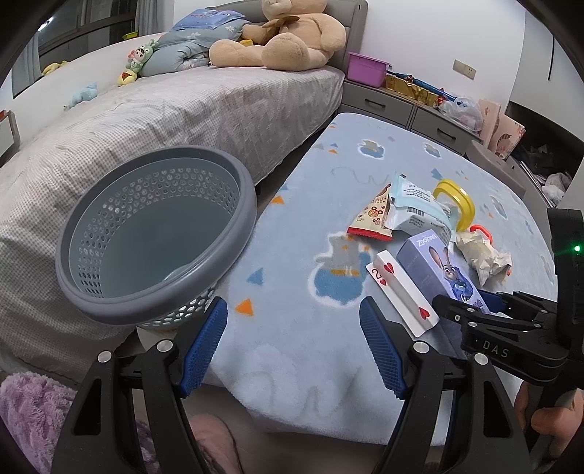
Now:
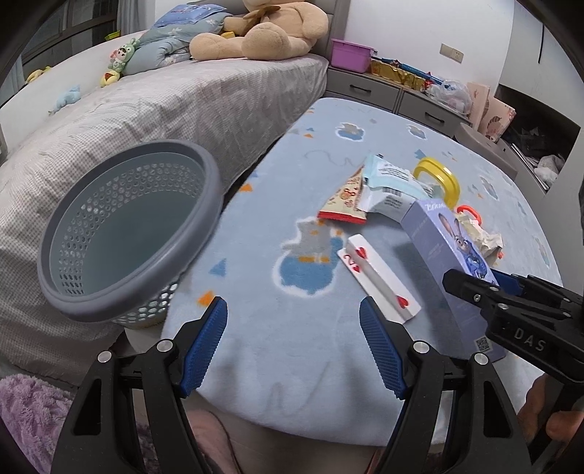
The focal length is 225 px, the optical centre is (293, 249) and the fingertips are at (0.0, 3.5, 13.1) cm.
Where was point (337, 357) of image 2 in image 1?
[368, 363]
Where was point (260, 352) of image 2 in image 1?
[298, 359]
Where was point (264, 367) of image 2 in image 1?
[302, 372]
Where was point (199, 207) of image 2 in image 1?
[237, 217]
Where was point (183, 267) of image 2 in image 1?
[220, 275]
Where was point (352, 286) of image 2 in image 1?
[380, 298]
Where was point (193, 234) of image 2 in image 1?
[232, 243]
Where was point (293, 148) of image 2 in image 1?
[320, 164]
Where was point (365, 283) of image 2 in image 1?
[391, 296]
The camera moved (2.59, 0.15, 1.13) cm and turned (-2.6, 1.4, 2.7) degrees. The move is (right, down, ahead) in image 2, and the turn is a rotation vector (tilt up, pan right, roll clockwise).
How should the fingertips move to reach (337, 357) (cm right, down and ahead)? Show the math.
Same point in image 1: (368, 363)
Lens distortion: too large to triangulate
Depth by eye ≈ 14.6 cm
Right of the camera ≈ 3.2 cm
Down from the camera ≈ 7.8 cm
From the fingertips = (right, down, depth) − fingertips = (3.2, 7.8, 14.6) − (0.0, 3.5, 13.1) = (3.2, 4.3, 1.5) cm
Between the fingers? no
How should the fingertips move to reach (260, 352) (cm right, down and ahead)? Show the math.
Same point in image 1: (298, 359)
Lens distortion: too large to triangulate
Depth by eye ≈ 14.4 cm
Right of the camera ≈ -2.3 cm
Down from the camera ≈ 7.2 cm
From the fingertips = (right, down, depth) − fingertips = (-2.3, 7.2, 14.4) − (0.0, 3.5, 13.1) = (-2.3, 3.7, 1.3) cm
Between the fingers? no
